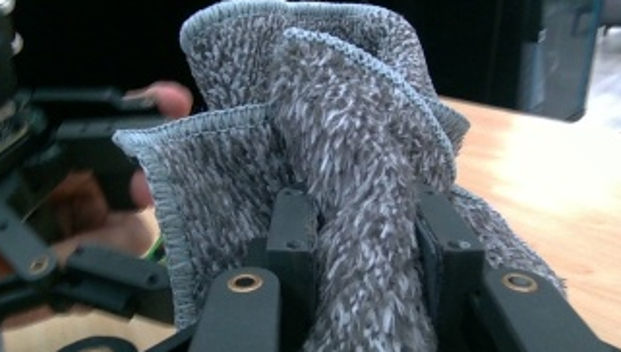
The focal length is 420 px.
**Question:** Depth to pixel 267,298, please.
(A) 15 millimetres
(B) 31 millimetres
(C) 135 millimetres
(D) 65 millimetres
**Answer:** (D) 65 millimetres

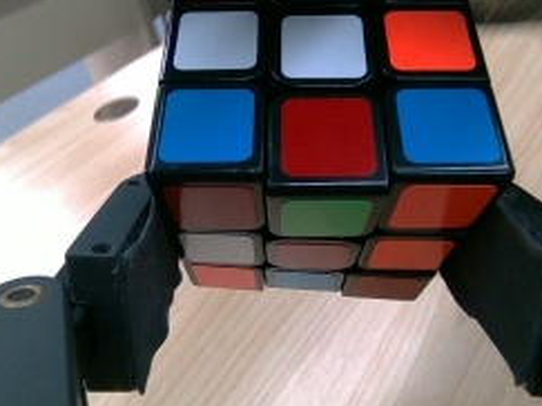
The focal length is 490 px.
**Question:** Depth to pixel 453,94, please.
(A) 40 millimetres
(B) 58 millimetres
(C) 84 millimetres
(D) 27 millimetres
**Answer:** (C) 84 millimetres

